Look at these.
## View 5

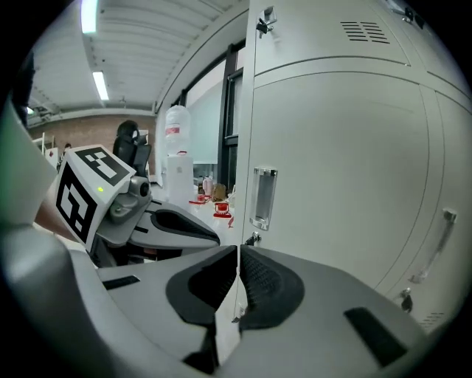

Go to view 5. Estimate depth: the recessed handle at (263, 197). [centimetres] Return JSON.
{"value_cm": 19.3}
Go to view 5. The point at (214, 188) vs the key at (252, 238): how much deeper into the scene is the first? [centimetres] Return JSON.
{"value_cm": 101.8}
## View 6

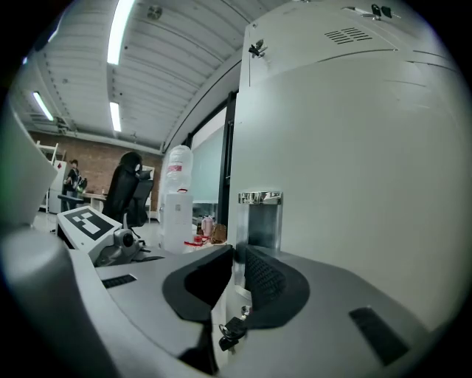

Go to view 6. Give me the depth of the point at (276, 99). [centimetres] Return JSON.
{"value_cm": 14.1}
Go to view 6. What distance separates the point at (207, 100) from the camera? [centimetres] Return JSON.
{"value_cm": 184.2}
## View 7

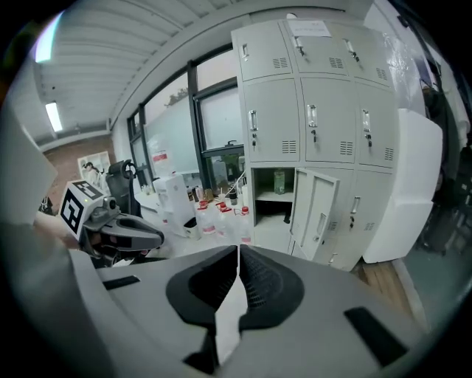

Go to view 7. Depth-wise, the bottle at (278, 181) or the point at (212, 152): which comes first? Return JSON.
{"value": "bottle at (278, 181)"}
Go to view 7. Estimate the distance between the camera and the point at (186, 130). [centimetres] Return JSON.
{"value_cm": 164.5}
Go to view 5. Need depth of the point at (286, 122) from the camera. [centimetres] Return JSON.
{"value_cm": 14.3}
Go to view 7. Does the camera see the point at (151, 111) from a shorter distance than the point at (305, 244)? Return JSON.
{"value": false}
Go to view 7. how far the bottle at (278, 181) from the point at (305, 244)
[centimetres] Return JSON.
{"value_cm": 42.9}
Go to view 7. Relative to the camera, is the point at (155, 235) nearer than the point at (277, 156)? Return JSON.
{"value": true}
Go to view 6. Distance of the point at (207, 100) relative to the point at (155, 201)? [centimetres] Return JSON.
{"value_cm": 379.7}
